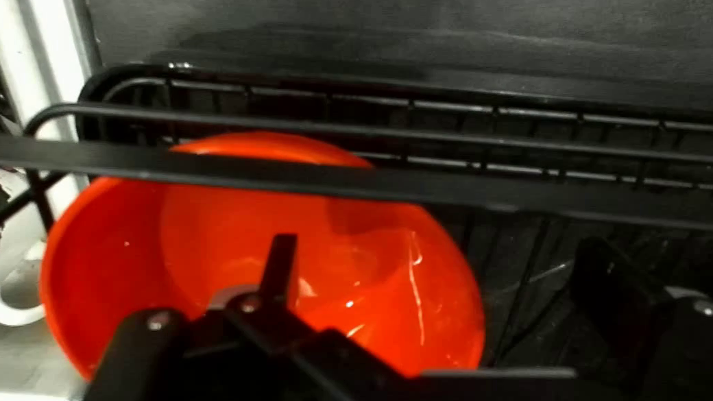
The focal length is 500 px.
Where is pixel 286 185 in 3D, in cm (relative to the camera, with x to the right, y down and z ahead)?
(-1.3, -0.3, 9.6)

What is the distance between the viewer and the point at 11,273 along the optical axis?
0.378m

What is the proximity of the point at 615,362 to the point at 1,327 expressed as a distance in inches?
17.21

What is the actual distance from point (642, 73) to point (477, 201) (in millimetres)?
151

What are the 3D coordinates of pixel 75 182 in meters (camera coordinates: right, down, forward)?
(-0.137, -0.009, 0.242)

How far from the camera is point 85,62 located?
0.689ft

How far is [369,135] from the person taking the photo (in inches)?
5.54

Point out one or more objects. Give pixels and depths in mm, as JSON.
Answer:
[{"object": "flat black bar", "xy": [377, 181], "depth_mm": 98}, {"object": "red bowl", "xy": [371, 282], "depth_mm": 197}]

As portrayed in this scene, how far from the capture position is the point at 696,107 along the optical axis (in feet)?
0.542

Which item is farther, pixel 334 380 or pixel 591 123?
pixel 591 123

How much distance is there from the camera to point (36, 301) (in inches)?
15.28

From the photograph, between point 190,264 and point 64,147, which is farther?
point 190,264

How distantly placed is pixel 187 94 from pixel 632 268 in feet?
0.482

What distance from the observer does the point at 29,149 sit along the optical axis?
0.100m

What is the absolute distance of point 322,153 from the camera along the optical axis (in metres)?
0.136

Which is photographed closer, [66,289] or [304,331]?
[304,331]

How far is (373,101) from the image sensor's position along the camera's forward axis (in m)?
0.169

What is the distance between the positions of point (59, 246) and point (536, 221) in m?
0.178
